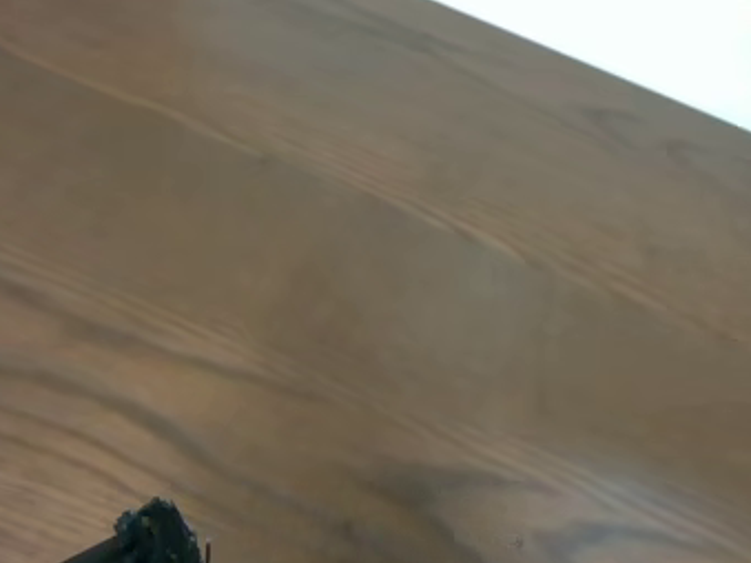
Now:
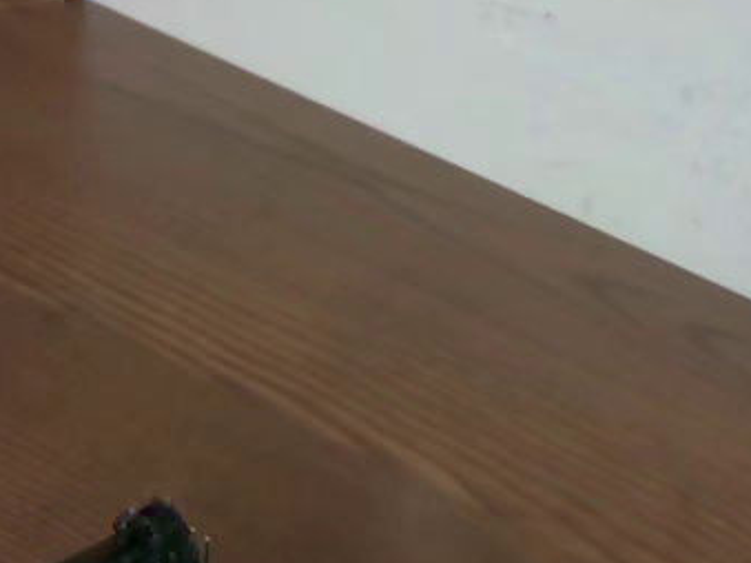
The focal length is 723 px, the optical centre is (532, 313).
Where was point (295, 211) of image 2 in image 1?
[381, 75]
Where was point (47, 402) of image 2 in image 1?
[281, 212]
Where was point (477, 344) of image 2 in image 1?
[515, 164]
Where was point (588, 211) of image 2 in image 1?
[591, 54]
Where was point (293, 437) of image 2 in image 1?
[414, 226]
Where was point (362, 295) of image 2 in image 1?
[436, 135]
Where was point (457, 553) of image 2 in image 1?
[513, 284]
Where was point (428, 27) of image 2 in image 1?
out of view
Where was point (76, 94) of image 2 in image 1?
out of view
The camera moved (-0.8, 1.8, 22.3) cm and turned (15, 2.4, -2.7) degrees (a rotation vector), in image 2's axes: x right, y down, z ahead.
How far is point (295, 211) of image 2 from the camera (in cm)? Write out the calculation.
Match in image 1: (381, 75)
Lens distortion: small
Without the rotation = (381, 75) rotated by (-15, -2.4, 2.7) degrees = (364, 264)
Disparity in x = 364 − 295 = 69 px
Pixels from centre = 364 − 532 = -168 px
Depth = (focal length × move right − pixels from centre × move ahead) / disparity = (723 × (-0.8) − (-168) × 22.3) / 69 = (-578.4 − (-3746.4)) / 69 = 3168 / 69 = 45.9 cm
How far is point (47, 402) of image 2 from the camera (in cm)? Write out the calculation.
Match in image 1: (281, 212)
Lens distortion: small
Without the rotation = (281, 212) rotated by (-15, -2.4, 2.7) degrees = (248, 390)
Disparity in x = 248 − 47 = 201 px
Pixels from centre = 248 − 532 = -284 px
Depth = (focal length × move right − pixels from centre × move ahead) / disparity = (723 × (-0.8) − (-284) × 22.3) / 201 = (-578.4 − (-6333.2)) / 201 = 5754.8 / 201 = 28.6 cm
